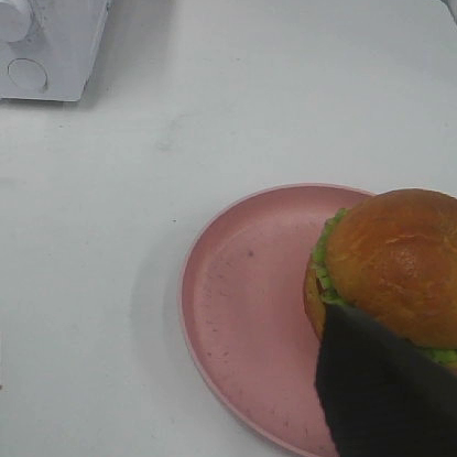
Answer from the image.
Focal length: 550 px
can u tell if the burger seen at [413, 271] is left or right of gripper
Right
Robot, how far forward along the tool axis is the pink plate seen at [247, 313] from your fingertips (cm)? Roughly is fine. Spell it out.
Twenty-four centimetres
How much more forward travel do the fingers need to be level with the burger seen at [413, 271] (cm)? Roughly is fine. Spell it out.
Seventeen centimetres
Where is the pink plate seen at [247, 313] left-right relative to the gripper fingers, and how far (cm)? Roughly is fine. Spell it out.
Right by seven centimetres
